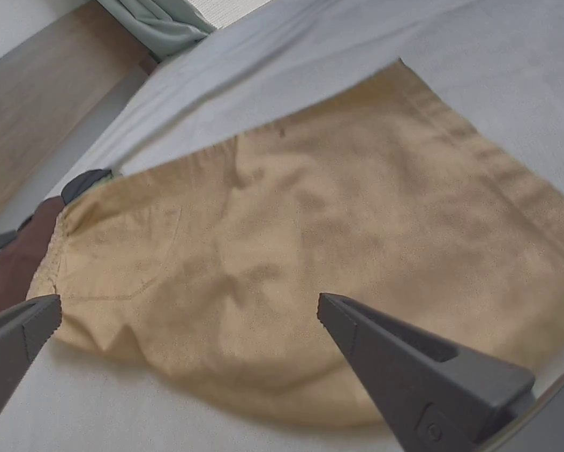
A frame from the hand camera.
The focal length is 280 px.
What's the distance from my viewpoint to the spot at [81, 1]?
~28.8in.
What is the distance between the camera and the spot at [103, 1]?
~28.1in.
Quick one: depth of the spot at [187, 280]?
~7.5in.
Measure the straight-line distance from the spot at [361, 145] to the spot at [277, 130].
~3.8in.
